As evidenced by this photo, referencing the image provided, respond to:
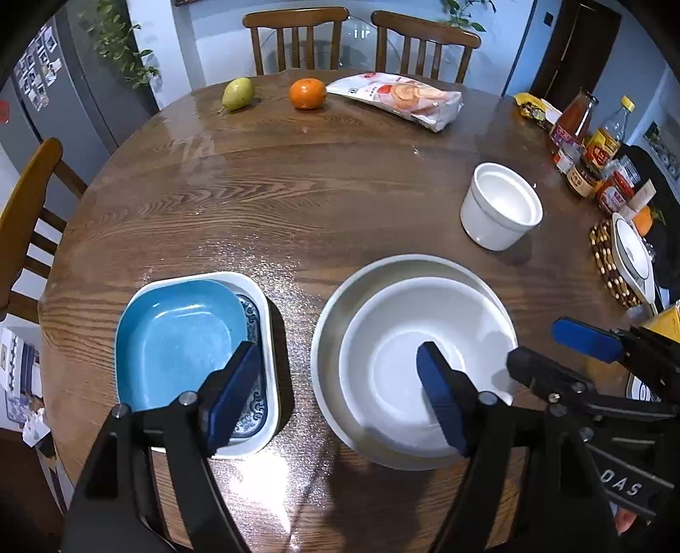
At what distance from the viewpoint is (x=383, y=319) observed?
16.6 cm

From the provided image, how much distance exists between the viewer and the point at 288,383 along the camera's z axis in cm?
19.1

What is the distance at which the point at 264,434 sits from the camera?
0.15 meters

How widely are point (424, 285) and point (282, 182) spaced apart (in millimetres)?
208

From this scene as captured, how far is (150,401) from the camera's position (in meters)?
0.16

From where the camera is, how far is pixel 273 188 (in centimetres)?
28.0

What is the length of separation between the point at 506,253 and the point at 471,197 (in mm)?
85

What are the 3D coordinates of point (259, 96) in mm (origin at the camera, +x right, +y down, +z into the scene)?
(-159, -353, 397)

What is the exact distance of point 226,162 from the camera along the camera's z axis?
0.30 m

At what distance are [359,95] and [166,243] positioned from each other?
0.37 metres

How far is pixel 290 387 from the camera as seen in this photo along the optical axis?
0.622 ft

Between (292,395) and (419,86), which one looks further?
(419,86)

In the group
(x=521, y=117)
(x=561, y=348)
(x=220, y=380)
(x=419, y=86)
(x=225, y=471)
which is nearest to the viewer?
(x=220, y=380)

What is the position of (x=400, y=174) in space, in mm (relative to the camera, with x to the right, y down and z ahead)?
(73, -129, 299)

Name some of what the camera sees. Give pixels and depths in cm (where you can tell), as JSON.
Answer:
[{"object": "pear", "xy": [238, 93], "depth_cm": 33.6}, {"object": "stacked white bowls", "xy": [407, 362]}, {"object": "white pot", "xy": [502, 206]}, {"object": "nested blue dish", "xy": [178, 340], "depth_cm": 18.6}, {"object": "tabletop", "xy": [297, 191], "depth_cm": 27.9}]

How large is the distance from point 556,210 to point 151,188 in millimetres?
619

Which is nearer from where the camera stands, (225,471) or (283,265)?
(225,471)

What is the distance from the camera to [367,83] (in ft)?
1.28
